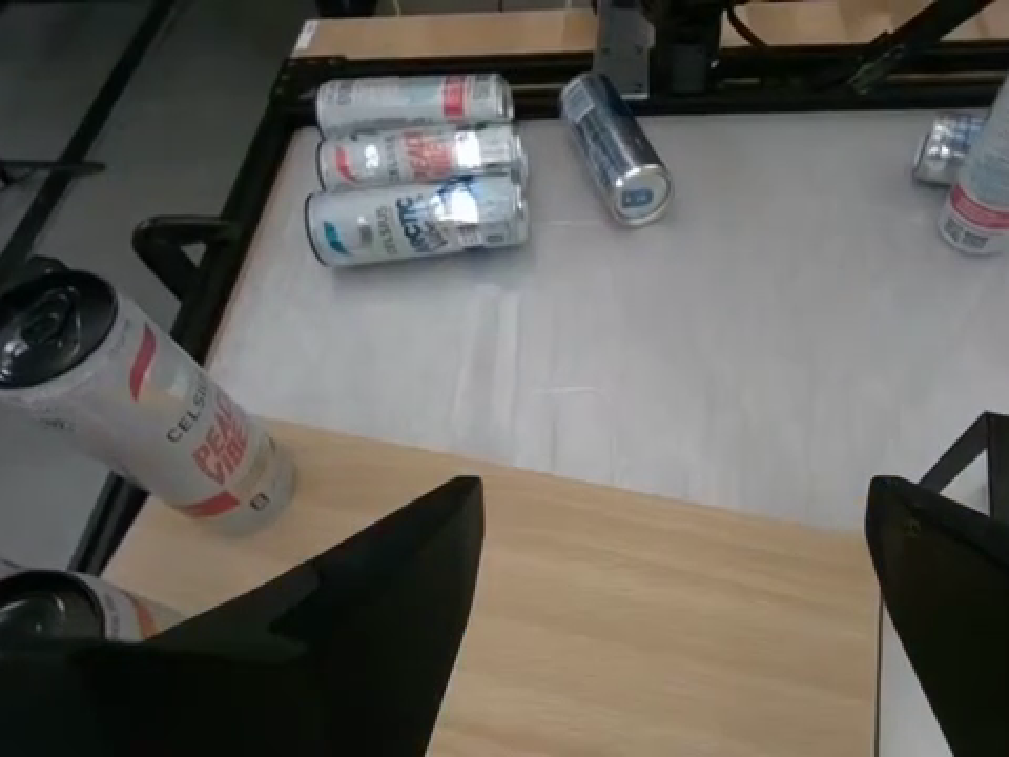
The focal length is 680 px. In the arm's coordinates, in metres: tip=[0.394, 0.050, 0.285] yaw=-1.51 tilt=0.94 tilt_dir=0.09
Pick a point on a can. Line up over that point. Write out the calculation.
Can: at (66, 350)
Going straight down, the gripper lands at: (657, 723)
Offset right in the image: about -0.215 m
Offset up in the image: about 0.106 m
Image right, in the arm's axes = (cos(yaw), sin(yaw)) = (cos(-1.51), sin(-1.51)) = (0.061, -0.998)
Image up, in the arm's axes = (-sin(yaw), cos(yaw)) = (0.998, 0.061)
Move = offset right * image right + offset up * image up = -0.215 * (0.061, -0.998) + 0.106 * (0.998, 0.061) = (0.093, 0.221) m
Goal = tip + move = (0.394, 0.050) + (0.093, 0.221) = (0.487, 0.271) m
Distance to move = sqrt(0.093^2 + 0.221^2) = 0.240 m
Already lined up (within 0.02 m)? 0.240 >= 0.02, so no
